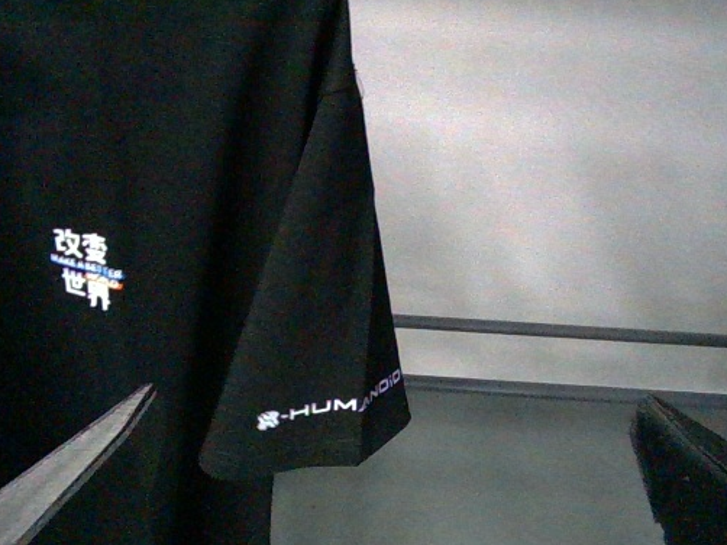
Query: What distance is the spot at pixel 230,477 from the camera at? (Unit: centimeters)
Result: 31 cm
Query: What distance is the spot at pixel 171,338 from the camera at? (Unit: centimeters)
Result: 35 cm
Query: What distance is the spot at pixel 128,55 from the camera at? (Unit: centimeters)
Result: 28 cm
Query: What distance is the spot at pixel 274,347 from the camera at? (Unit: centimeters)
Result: 30 cm
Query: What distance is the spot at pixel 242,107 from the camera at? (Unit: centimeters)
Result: 28 cm
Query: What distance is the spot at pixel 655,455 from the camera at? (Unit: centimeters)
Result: 9 cm
